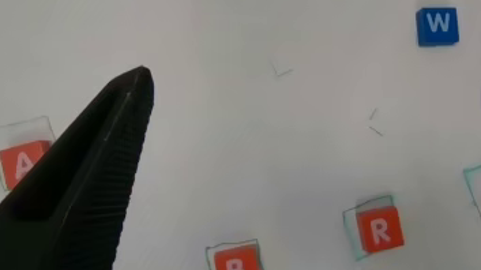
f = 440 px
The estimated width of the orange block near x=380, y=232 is 32mm.
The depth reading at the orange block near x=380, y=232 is 332mm.
